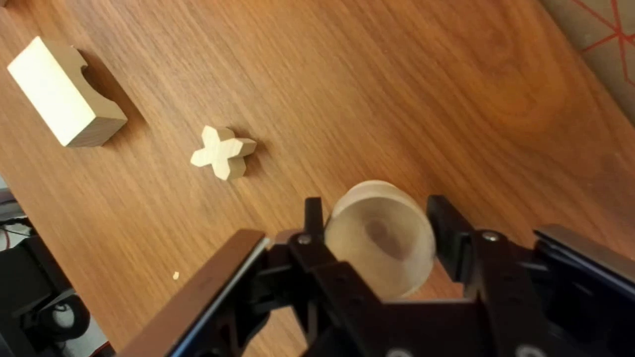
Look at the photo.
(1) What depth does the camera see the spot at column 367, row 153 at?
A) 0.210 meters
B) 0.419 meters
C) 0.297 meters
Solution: A) 0.210 meters
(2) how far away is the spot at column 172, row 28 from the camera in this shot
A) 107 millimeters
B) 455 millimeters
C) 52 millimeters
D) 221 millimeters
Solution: D) 221 millimeters
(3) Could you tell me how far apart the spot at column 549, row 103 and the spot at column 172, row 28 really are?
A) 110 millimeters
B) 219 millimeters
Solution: B) 219 millimeters
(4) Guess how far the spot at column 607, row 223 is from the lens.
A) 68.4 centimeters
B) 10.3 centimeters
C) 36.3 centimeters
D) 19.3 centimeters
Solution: D) 19.3 centimeters
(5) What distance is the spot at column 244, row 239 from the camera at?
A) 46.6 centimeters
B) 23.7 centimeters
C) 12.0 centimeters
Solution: C) 12.0 centimeters
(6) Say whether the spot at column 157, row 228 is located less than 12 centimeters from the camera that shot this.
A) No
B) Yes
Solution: A) No
